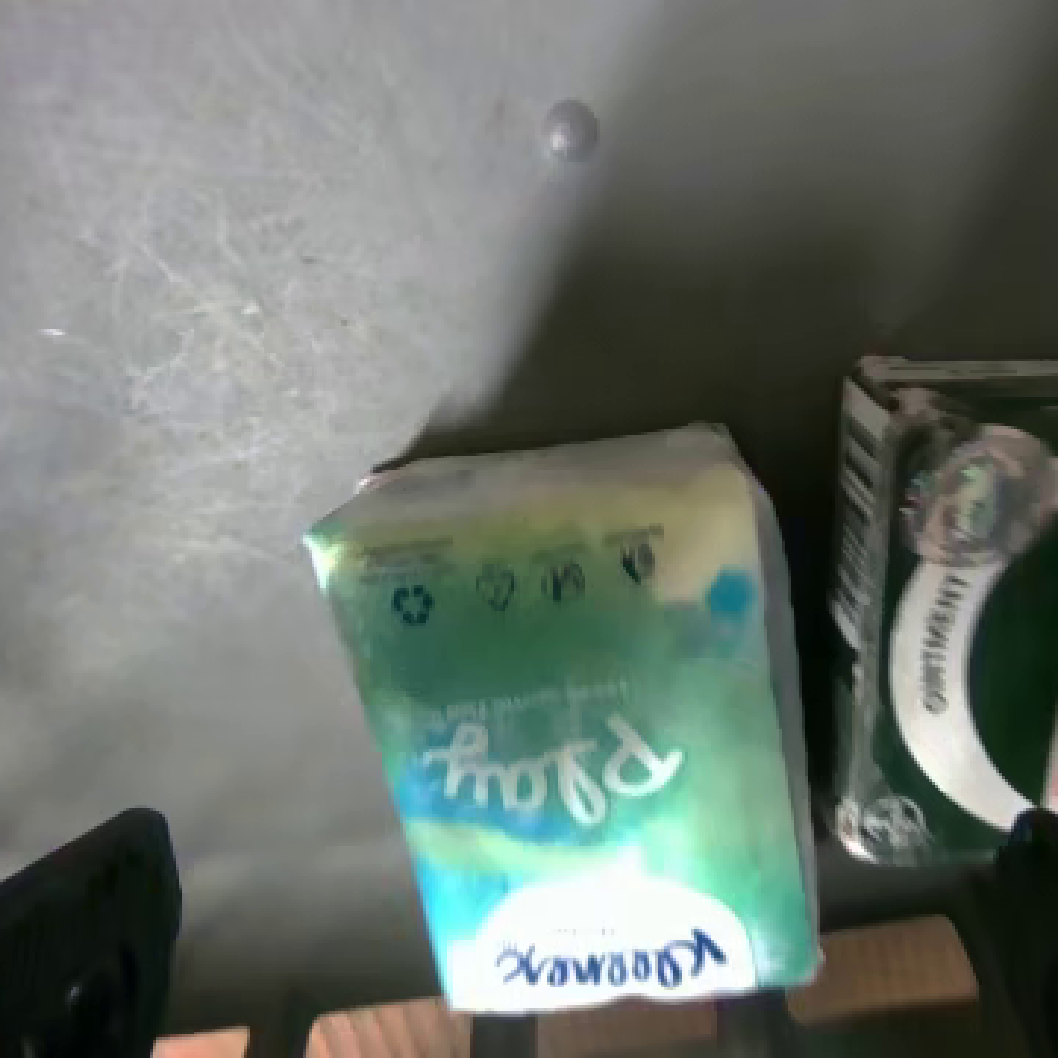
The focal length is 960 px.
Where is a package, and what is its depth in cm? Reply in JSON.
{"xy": [553, 583], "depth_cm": 10.4}
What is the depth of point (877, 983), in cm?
13.3
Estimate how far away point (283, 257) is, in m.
0.120
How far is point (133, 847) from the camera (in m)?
0.089
